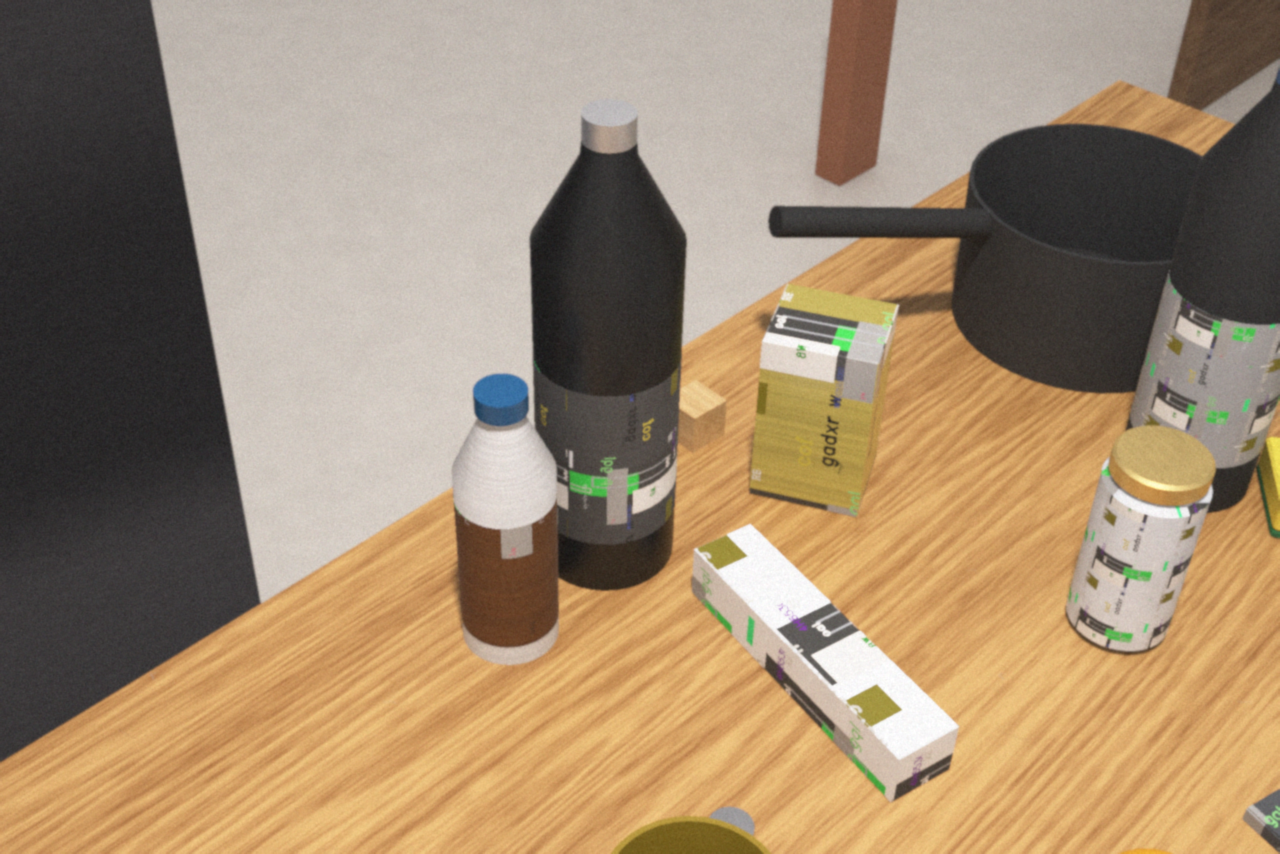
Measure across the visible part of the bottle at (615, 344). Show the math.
True size ≈ 8.5 cm
Edge pixels: (532, 346), (681, 343)
Apparent size = √((681 − 532)² + (346 − 343)²) = 149 px
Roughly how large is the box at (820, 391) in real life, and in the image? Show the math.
True size ≈ 14.3 cm
Edge pixels: (803, 504), (835, 293)
Apparent size = √((835 − 803)² + (504 − 293)²) = 213 px
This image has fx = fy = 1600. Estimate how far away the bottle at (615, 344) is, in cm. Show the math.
Distance from the camera = focal length × true size ÷ apparent size = 1600 × 8.5 ÷ 149 = 91.3 cm
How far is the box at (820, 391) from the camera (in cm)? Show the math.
Distance from the camera = focal length × true size ÷ apparent size = 1600 × 14.3 ÷ 213 = 107.4 cm
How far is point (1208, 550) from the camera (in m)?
1.048
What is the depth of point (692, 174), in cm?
291.2
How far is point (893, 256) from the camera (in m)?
1.314
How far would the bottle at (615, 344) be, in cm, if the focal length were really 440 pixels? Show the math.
Distance from the camera = focal length × true size ÷ apparent size = 440 × 8.5 ÷ 149 = 25.1 cm
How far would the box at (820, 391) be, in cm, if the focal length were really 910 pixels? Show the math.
Distance from the camera = focal length × true size ÷ apparent size = 910 × 14.3 ÷ 213 = 61.1 cm
